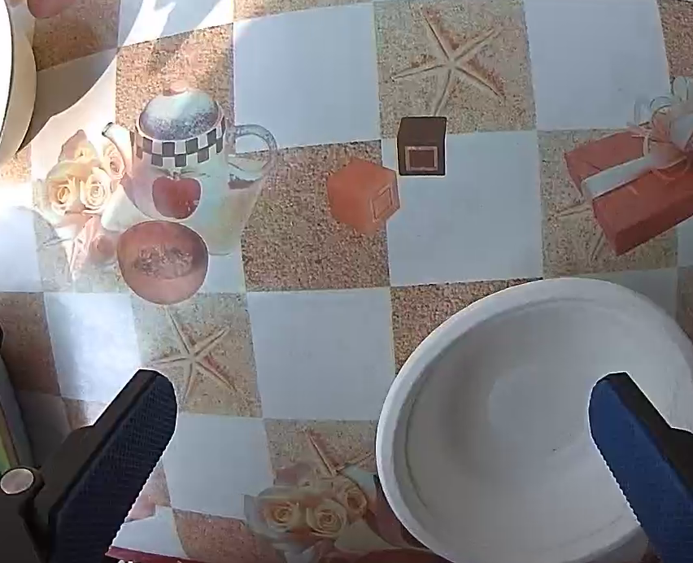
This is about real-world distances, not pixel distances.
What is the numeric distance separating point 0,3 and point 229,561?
1.069ft

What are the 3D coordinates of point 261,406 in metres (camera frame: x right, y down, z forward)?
(-0.041, 0.061, 0.236)

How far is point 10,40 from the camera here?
177 millimetres

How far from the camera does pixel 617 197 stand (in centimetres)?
19.0

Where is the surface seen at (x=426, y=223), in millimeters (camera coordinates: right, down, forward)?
(33, -24, 206)

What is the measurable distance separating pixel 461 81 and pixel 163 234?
152mm

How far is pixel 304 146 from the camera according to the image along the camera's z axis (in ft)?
0.686

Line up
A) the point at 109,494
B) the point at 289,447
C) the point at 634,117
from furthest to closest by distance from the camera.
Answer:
the point at 289,447, the point at 634,117, the point at 109,494

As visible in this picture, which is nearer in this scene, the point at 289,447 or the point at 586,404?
the point at 586,404

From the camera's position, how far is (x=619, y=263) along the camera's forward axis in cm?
19.5

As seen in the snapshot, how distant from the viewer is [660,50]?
172mm

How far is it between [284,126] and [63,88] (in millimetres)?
132

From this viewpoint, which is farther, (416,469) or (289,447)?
(289,447)

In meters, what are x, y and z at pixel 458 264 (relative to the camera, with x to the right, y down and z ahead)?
(0.047, -0.007, 0.207)

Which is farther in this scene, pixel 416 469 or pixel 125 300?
pixel 125 300

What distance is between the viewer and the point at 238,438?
9.54 inches

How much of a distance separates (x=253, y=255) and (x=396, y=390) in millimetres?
90

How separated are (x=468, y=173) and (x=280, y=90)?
3.51 inches

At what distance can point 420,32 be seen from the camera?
0.191 metres

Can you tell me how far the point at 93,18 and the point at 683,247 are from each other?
1.031 feet

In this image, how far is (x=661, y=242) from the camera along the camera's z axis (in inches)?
7.46

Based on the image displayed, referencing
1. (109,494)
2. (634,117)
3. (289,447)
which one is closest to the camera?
(109,494)

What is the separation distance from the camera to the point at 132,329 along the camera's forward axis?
0.794 ft
